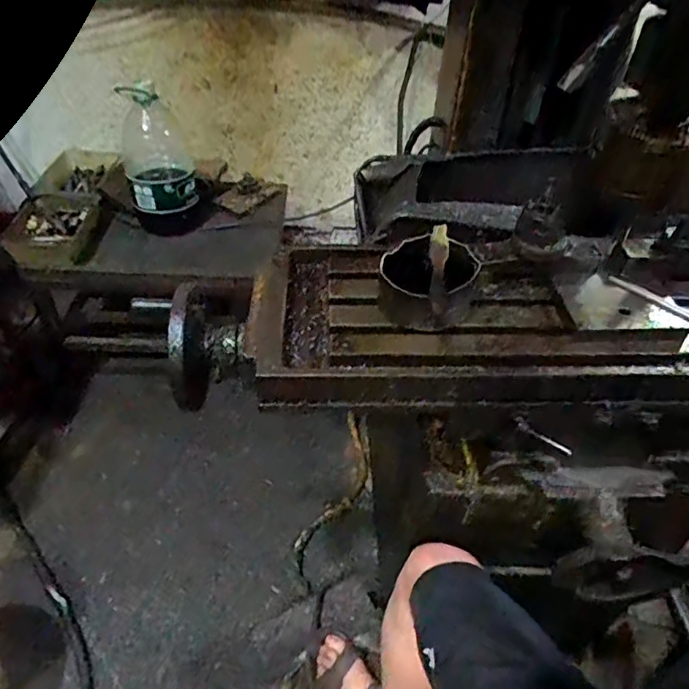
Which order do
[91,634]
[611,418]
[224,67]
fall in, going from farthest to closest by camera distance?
1. [224,67]
2. [91,634]
3. [611,418]

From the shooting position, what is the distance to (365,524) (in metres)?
1.32

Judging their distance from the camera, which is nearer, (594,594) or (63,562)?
(594,594)

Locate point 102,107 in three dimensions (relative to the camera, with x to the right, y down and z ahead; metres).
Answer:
(-0.723, -0.708, 1.626)

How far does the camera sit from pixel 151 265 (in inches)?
57.30

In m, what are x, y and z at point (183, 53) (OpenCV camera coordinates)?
(-0.454, -0.825, 1.542)

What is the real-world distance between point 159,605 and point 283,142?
135.8 cm

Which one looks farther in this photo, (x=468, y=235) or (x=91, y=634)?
(x=91, y=634)

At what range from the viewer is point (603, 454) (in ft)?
2.18

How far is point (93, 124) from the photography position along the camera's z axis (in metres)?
1.68

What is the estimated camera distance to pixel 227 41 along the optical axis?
152.6cm

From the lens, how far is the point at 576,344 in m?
0.60

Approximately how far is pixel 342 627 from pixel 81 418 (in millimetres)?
983

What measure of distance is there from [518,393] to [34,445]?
4.645 ft

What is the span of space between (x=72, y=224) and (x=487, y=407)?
4.110ft

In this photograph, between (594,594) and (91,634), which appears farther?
(91,634)

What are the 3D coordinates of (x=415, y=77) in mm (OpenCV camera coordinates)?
(203, -769, 1567)

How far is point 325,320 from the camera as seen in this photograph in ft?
2.10

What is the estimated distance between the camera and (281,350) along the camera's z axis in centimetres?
59.2

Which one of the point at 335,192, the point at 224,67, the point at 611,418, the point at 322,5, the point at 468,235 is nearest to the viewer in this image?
the point at 611,418

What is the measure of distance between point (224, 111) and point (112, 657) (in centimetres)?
147.2

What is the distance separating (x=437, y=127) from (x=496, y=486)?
2.220 feet

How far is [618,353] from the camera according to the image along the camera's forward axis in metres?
0.60
